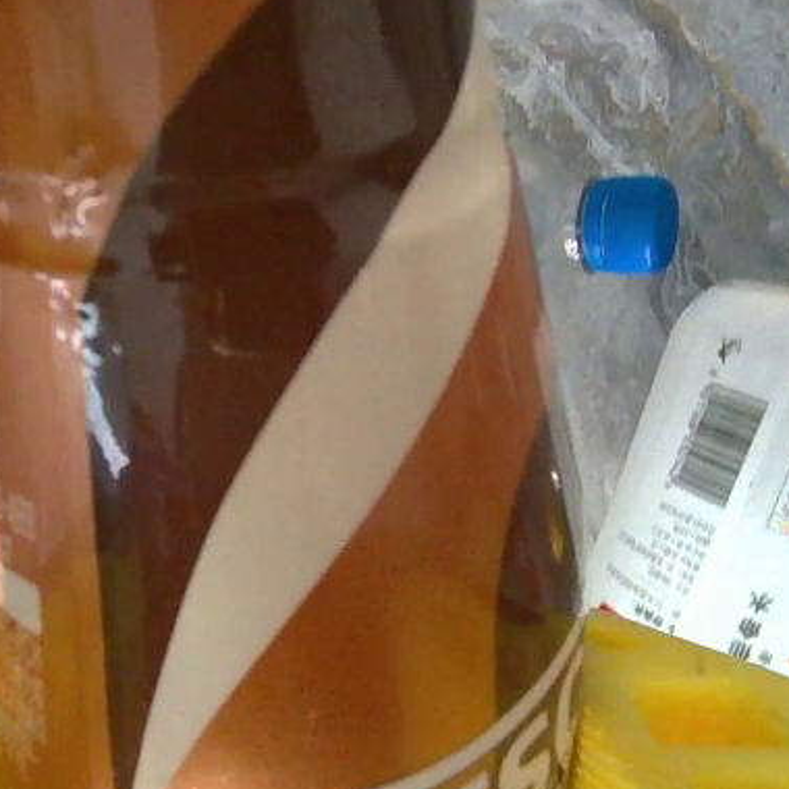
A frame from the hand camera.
> If this photo were flipped left to right, would the yellow-and-red labelled bottle seen at (268, 540) appear to the left or right of the white barcode label seen at (729, 416)?
right
> Panning a tight window horizontally from the yellow-and-red labelled bottle seen at (268, 540) toward the white barcode label seen at (729, 416): is that a pan to the left or right?
right
> If this were one lens of a stereo pair, which would show the larger disparity between left and right images: the yellow-and-red labelled bottle seen at (268, 540) or the white barcode label seen at (729, 416)?
the yellow-and-red labelled bottle
